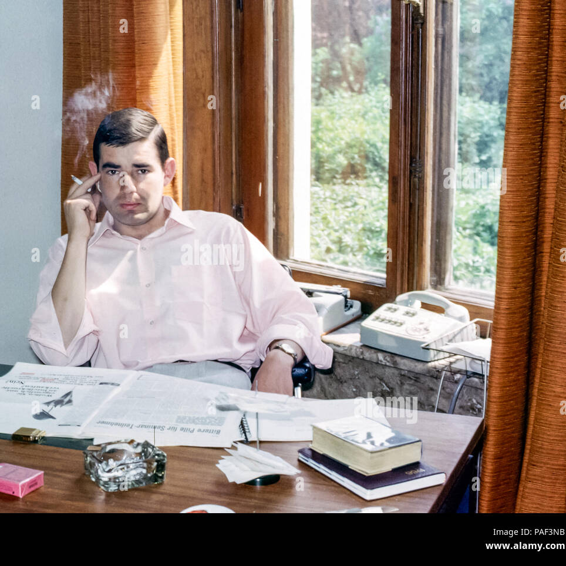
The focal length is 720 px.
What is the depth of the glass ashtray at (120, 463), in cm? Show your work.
Edge pixels: (84, 469), (166, 462)
Actual size across the view ≈ 13.0 cm
Size in the image = √((166 - 84)² + (469 - 462)²) = 82 px
Depth = focal length × actual size / size in the image = 720 × 13.0 / 82 = 114.1 cm
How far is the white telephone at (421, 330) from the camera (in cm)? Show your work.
Edge pixels: (360, 342), (467, 311)
Actual size across the view ≈ 32.0 cm
Size in the image = √((467 - 360)² + (342 - 311)²) = 111 px
Depth = focal length × actual size / size in the image = 720 × 32.0 / 111 = 207.6 cm
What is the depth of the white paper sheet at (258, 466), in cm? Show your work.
Edge pixels: (226, 449), (299, 473)
Actual size across the view ≈ 12.4 cm
Size in the image = √((299 - 226)² + (473 - 449)²) = 77 px
Depth = focal length × actual size / size in the image = 720 × 12.4 / 77 = 115.9 cm
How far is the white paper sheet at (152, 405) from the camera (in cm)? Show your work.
Edge pixels: (85, 426), (238, 436)
Actual size across the view ≈ 28.7 cm
Size in the image = √((238 - 85)² + (436 - 426)²) = 153 px
Depth = focal length × actual size / size in the image = 720 × 28.7 / 153 = 135.1 cm
